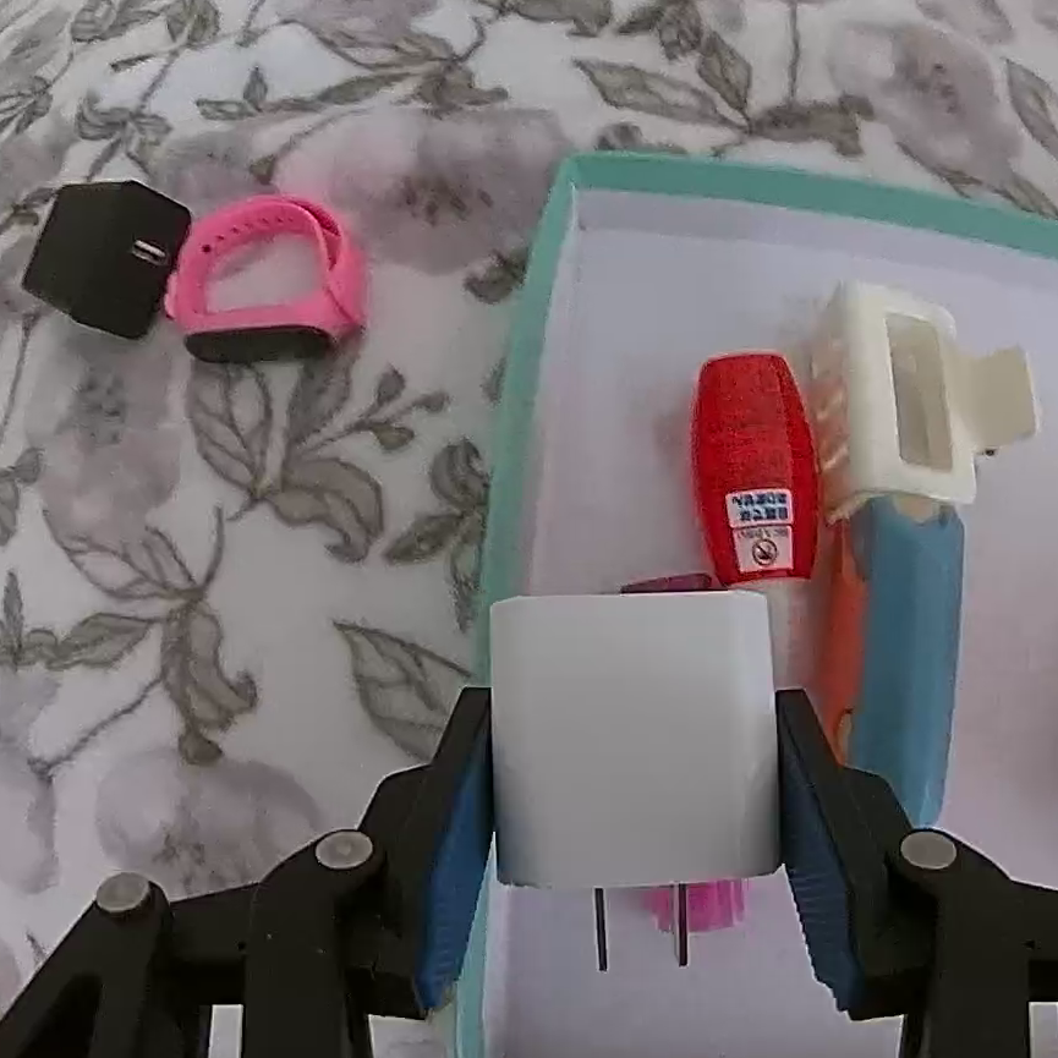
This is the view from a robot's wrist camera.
**Is the red tube's width under 4 cm?**
yes

**What would the red tube measure tip to tip (cm)?**
5.1 cm

